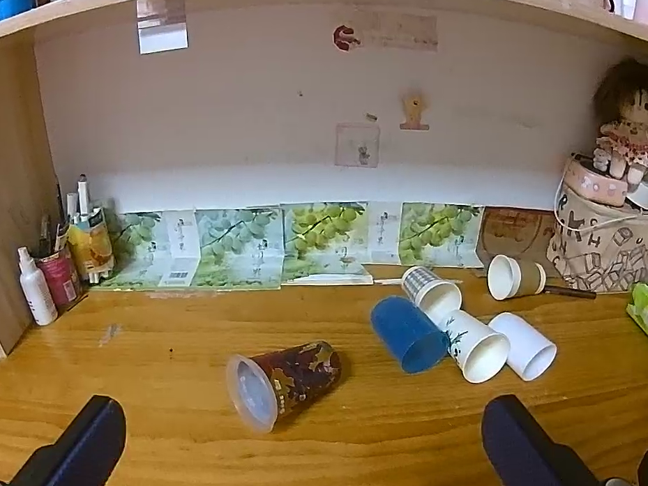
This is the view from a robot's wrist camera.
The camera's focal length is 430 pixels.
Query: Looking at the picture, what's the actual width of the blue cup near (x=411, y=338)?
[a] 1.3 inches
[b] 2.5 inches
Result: b
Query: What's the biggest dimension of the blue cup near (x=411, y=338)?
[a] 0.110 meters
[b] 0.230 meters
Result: a
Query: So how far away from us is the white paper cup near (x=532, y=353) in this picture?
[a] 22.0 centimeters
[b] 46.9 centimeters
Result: b
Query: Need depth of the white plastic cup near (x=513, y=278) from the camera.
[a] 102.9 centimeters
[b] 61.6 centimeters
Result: b
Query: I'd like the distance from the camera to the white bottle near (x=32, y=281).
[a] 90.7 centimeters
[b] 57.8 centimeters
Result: b
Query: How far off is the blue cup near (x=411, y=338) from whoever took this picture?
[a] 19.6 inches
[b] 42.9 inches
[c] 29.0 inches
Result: a
